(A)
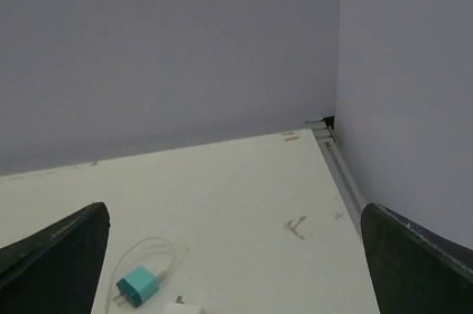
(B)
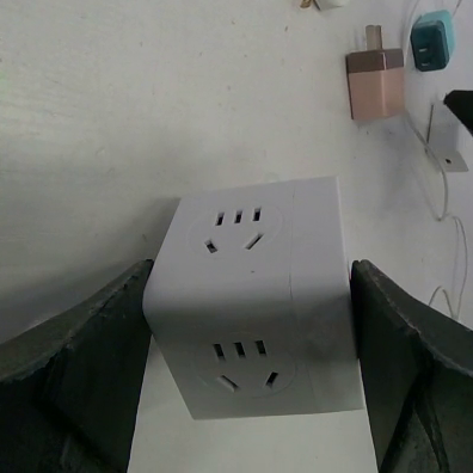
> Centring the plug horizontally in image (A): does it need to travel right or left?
right
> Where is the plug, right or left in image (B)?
right
